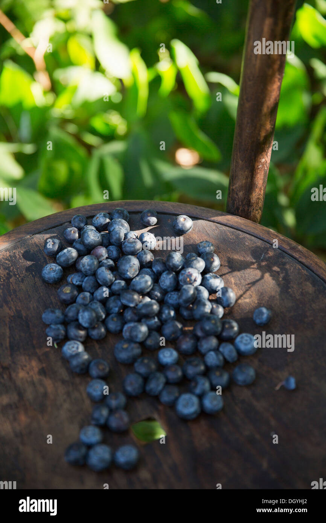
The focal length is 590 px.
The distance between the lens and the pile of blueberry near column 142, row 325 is 34.3 centimeters.
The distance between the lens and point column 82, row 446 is 30.9 centimeters.
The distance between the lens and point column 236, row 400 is 32.7 centimeters.
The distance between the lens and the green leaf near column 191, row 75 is 56.2 centimeters.
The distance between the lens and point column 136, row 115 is 59.0 centimeters.
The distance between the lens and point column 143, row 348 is 34.6 centimeters.
